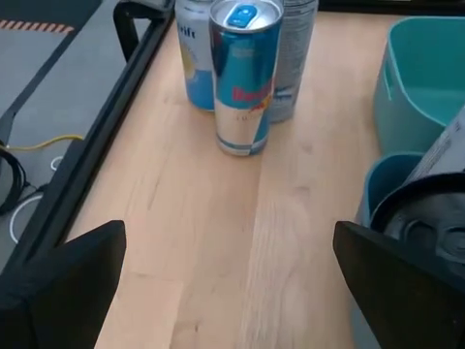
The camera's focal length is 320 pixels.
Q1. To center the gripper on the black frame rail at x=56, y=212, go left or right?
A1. left

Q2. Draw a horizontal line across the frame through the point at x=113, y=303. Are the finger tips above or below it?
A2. Above

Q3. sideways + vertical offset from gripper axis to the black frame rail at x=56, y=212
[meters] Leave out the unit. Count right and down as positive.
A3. -0.143, 0.066

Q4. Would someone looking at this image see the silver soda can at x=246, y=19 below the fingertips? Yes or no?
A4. No

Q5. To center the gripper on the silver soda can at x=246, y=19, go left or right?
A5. right

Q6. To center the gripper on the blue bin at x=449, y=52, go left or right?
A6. right

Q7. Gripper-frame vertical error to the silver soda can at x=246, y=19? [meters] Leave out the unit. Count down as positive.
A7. -0.084

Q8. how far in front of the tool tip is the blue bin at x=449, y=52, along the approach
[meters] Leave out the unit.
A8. 0.242

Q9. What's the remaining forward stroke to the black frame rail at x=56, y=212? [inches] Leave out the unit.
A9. 5.8

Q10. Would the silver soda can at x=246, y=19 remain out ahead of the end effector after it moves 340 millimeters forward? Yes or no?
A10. No

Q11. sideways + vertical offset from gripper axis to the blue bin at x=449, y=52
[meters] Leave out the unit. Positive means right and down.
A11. 0.232, -0.067

